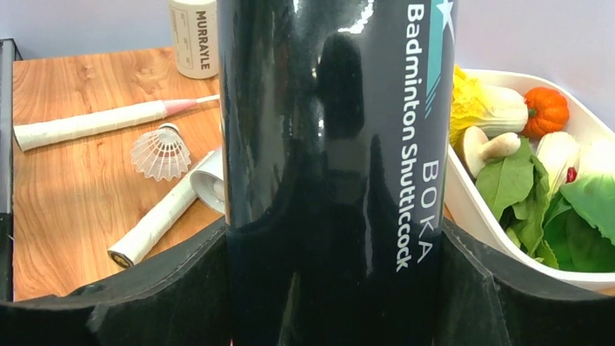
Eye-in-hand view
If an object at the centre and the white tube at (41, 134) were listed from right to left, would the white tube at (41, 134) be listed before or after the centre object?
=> After.
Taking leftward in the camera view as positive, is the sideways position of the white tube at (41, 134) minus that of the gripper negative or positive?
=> Positive.
